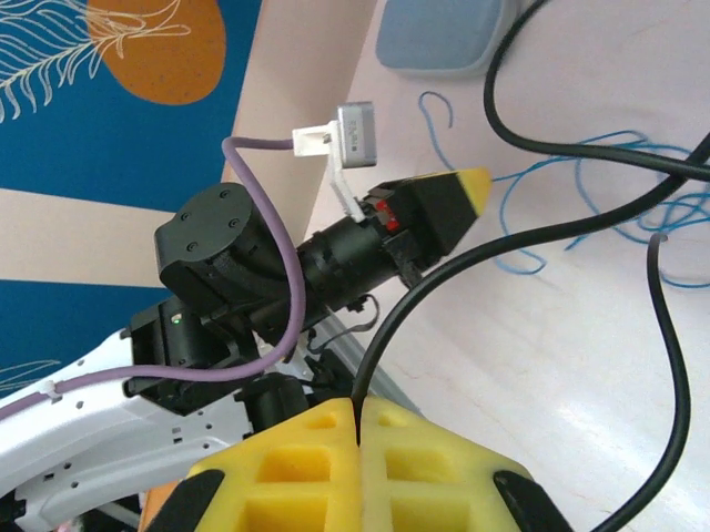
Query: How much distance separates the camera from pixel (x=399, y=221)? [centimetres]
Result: Approximately 27.8 cm.
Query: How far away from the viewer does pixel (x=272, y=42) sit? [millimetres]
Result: That's 594 mm.
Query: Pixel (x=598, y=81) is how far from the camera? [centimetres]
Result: Its depth is about 32.7 cm.
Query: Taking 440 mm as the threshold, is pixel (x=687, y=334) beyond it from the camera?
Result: no
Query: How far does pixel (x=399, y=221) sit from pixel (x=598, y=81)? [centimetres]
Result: ~19.8 cm
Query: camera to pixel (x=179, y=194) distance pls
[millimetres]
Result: Pixel (x=179, y=194) sits about 620 mm away.
